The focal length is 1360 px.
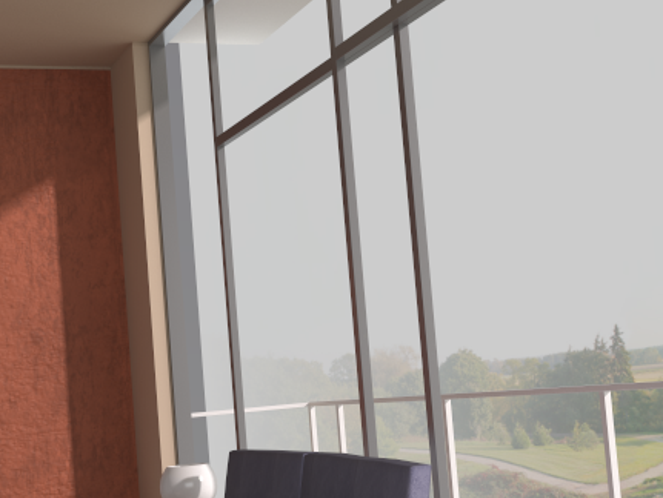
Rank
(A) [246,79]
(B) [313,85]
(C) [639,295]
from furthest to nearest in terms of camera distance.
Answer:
(A) [246,79] > (C) [639,295] > (B) [313,85]

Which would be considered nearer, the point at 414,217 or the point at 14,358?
the point at 414,217

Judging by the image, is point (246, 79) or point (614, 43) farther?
point (246, 79)

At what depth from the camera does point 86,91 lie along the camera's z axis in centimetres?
814

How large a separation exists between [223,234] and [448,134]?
18.2 metres

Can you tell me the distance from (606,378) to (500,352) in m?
1.92

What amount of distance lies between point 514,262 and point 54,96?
1671cm

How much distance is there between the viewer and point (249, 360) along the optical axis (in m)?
25.5

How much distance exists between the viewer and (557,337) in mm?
23683

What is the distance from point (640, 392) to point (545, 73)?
19.3ft

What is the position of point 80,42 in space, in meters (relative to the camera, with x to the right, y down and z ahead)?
(-1.37, -1.13, 7.60)

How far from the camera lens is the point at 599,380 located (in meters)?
23.4

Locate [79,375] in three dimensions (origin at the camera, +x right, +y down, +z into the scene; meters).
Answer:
(-1.44, 0.73, 7.92)

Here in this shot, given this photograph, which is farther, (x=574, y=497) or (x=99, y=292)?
(x=574, y=497)

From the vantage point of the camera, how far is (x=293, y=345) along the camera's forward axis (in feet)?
82.8

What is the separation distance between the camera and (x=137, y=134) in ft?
25.1

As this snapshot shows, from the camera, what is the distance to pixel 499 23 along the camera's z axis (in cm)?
2440

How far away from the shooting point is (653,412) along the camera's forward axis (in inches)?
908

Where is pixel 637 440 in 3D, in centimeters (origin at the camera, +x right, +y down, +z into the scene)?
(526, 329, 2312)

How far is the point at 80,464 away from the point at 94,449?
0.38 ft

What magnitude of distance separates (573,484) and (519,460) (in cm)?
103

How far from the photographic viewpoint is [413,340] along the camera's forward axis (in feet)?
80.4

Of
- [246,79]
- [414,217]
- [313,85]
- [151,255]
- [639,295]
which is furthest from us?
[246,79]
